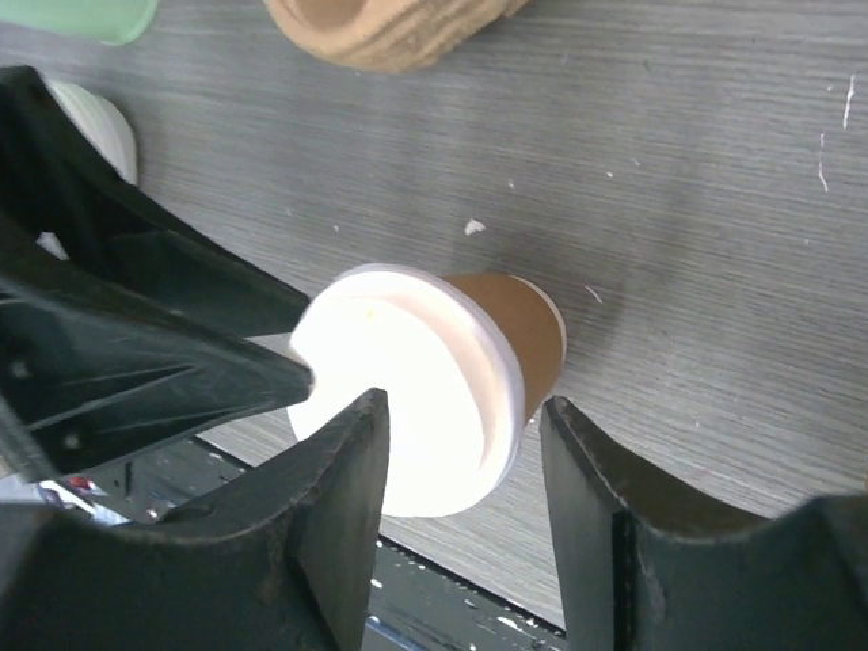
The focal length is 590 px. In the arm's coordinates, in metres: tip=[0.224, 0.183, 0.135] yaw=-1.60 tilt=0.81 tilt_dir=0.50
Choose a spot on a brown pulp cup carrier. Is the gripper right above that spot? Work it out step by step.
Brown pulp cup carrier: pixel (373, 34)
Where the gripper would land: (509, 377)
Offset right in the image ≈ -0.055 m
Offset up in the image ≈ 0.104 m
Image right, in the arm's axes = (cos(yaw), sin(yaw)) = (cos(-1.60), sin(-1.60)) = (-0.029, -1.000)
Image up, in the arm's axes = (-sin(yaw), cos(yaw)) = (1.000, -0.029)
Move = offset right · image right + offset up · image up = -0.055 · (-0.029, -1.000) + 0.104 · (1.000, -0.029) = (0.106, 0.052) m
New position = tip + move = (0.224, 0.183) + (0.106, 0.052) = (0.330, 0.235) m
Length of the move = √(0.106² + 0.052²) = 0.118 m
Lined up (within 0.02 m)? 0.118 ≥ 0.02, so no
